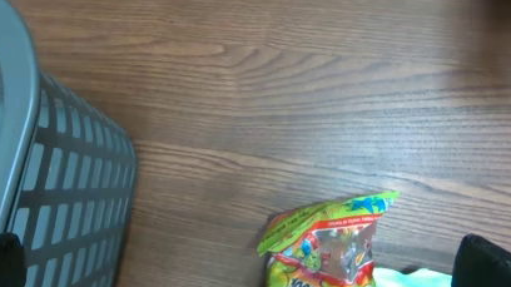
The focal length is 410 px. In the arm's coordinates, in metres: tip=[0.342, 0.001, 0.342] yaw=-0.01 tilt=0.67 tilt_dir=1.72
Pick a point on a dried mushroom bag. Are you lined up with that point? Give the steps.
Dried mushroom bag: at (316, 240)
Going straight down, the gripper lands at: (272, 211)
Error right in the image ≈ 0.043 m
Error up in the image ≈ -0.025 m
Image right, in the arm's axes = (cos(yaw), sin(yaw)) = (cos(-0.01), sin(-0.01)) = (1.000, -0.010)
Image up, in the arm's axes = (-sin(yaw), cos(yaw)) = (0.010, 1.000)
Move = error right · image right + error up · image up = 0.043 · (1.000, -0.010) + (-0.025) · (0.010, 1.000) = (0.043, -0.025) m
Target = tip + move = (0.342, 0.001) + (0.043, -0.025) = (0.385, -0.024) m
Length of the move = √(0.043² + (-0.025)²) = 0.050 m
Lined up (within 0.02 m)? 0.050 ≥ 0.02, so no
